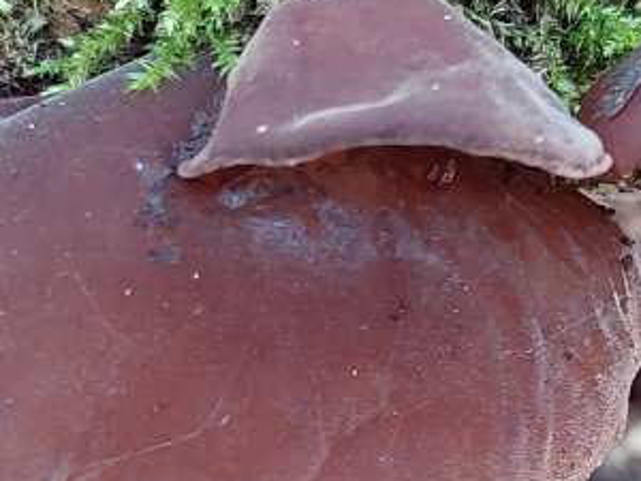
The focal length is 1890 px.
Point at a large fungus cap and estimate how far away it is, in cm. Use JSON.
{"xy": [385, 82], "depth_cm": 15.7}
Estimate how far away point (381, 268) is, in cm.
18.5
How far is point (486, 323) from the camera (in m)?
0.189
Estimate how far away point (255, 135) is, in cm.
15.6
